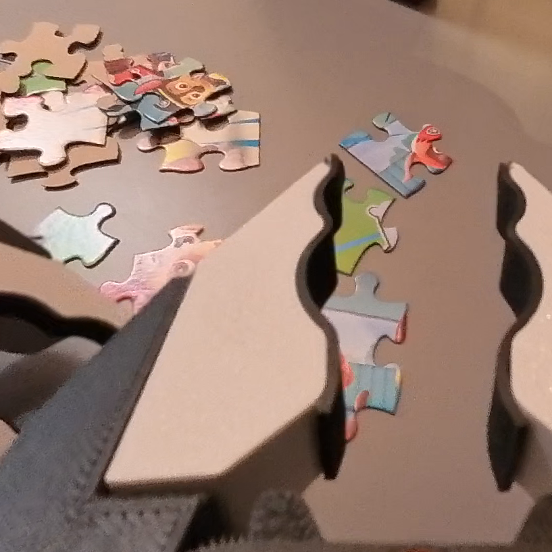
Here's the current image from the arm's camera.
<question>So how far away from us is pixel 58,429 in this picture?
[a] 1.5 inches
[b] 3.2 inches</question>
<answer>b</answer>
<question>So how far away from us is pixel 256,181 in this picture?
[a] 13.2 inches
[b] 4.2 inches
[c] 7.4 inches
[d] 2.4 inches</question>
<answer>a</answer>
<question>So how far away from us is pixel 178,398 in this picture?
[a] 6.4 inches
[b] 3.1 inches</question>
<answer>b</answer>
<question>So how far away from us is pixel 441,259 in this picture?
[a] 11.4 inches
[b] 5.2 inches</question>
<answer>a</answer>
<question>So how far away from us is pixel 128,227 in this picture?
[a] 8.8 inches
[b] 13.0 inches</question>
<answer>b</answer>
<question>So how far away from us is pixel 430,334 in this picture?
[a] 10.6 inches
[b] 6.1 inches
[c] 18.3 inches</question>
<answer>a</answer>
